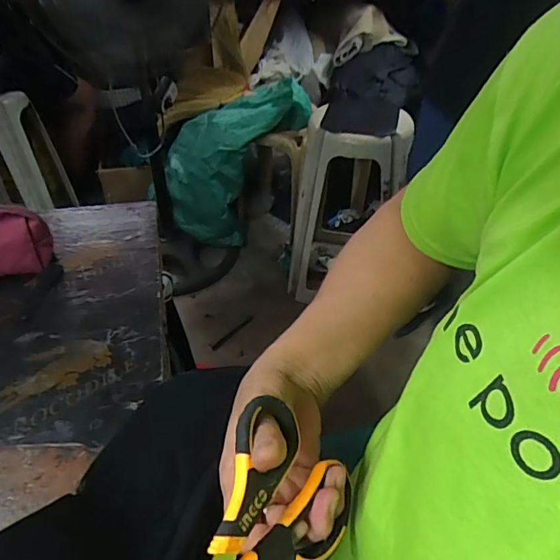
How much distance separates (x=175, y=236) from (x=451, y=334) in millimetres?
1541

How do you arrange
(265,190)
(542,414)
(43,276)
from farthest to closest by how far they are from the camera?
(265,190), (43,276), (542,414)

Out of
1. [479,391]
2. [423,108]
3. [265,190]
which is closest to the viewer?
[479,391]

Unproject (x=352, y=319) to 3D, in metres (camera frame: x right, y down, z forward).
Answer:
(0.057, 0.032, 0.381)

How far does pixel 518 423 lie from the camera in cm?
20.3

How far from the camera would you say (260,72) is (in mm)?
1702

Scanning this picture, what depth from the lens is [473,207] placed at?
0.29 m

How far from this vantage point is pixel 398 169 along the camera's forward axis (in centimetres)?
124.2

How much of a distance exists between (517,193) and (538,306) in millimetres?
57

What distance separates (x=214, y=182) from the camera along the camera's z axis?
1522 mm

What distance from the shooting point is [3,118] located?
1.58 metres

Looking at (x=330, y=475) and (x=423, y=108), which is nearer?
(x=330, y=475)

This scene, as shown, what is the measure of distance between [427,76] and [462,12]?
0.20m

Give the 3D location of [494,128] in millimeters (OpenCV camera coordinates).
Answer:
(111, -78, 255)

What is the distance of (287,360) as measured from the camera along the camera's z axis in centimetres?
35.8

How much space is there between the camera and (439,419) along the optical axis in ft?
0.80

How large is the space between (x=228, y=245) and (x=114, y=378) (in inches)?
51.79

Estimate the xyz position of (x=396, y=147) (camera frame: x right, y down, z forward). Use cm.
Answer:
(28.6, -32.5, 119.6)

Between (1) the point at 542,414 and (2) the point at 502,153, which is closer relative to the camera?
(1) the point at 542,414

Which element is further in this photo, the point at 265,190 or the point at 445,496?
the point at 265,190

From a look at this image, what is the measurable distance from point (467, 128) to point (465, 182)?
0.03 m

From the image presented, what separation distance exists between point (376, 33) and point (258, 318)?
97.2cm

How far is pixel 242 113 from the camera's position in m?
1.46
